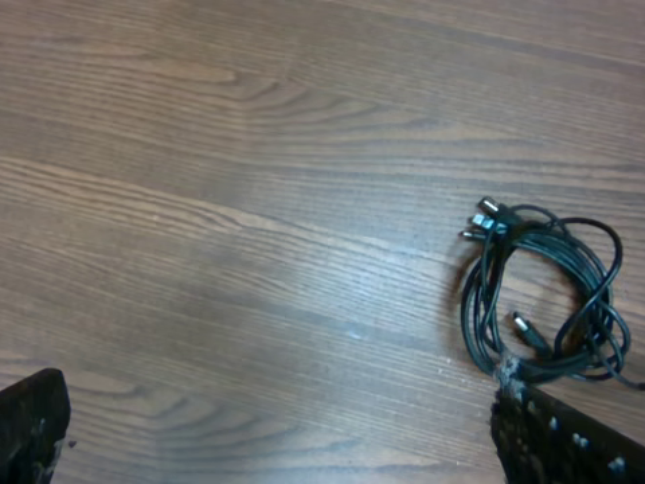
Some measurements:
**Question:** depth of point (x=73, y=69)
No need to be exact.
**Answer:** The depth is 380 millimeters.

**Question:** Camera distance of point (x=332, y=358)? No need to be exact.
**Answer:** About 361 millimeters from the camera.

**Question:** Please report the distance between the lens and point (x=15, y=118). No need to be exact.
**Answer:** About 370 millimeters.

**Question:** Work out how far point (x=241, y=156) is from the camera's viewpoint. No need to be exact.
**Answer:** 380 millimeters, roughly.

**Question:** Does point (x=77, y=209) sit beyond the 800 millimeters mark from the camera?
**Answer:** nope

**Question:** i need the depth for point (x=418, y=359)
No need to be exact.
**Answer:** The depth is 367 millimeters.

